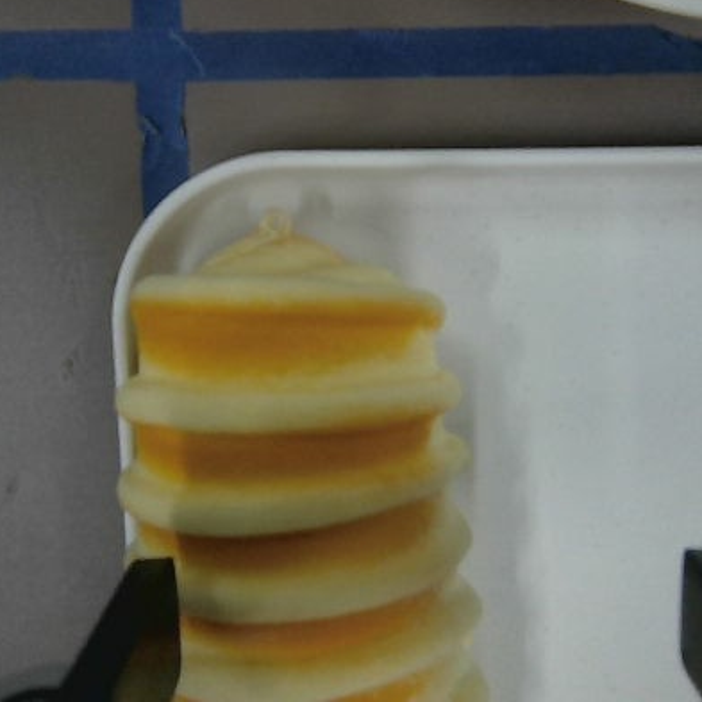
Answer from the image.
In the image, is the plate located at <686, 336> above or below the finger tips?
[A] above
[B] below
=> A
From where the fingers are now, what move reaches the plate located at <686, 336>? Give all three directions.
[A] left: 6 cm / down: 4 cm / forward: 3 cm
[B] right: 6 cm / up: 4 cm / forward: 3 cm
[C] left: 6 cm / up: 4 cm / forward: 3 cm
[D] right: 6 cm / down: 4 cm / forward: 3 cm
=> B
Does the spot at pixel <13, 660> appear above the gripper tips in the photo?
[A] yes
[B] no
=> B
